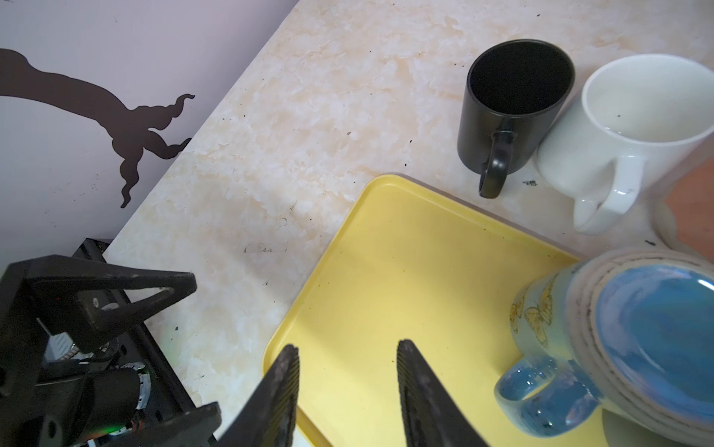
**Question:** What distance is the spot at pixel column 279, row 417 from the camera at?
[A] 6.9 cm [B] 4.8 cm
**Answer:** [A] 6.9 cm

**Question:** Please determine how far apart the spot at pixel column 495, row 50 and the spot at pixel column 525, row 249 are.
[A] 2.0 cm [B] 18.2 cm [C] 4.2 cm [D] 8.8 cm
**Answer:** [B] 18.2 cm

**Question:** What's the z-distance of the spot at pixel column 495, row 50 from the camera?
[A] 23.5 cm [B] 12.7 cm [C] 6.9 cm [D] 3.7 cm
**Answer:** [A] 23.5 cm

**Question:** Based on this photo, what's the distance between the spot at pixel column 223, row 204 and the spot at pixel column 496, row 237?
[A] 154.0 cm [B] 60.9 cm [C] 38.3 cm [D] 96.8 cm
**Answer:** [C] 38.3 cm

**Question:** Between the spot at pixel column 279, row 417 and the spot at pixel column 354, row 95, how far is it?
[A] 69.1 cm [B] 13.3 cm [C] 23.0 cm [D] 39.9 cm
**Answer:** [D] 39.9 cm

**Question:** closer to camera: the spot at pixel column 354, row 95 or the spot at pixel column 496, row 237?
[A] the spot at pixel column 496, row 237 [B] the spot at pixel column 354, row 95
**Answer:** [A] the spot at pixel column 496, row 237

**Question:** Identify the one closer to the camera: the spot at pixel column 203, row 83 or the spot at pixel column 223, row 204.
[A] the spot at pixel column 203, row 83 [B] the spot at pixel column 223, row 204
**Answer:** [B] the spot at pixel column 223, row 204

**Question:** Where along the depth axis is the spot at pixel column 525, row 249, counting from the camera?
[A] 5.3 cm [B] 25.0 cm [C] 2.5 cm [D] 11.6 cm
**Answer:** [B] 25.0 cm

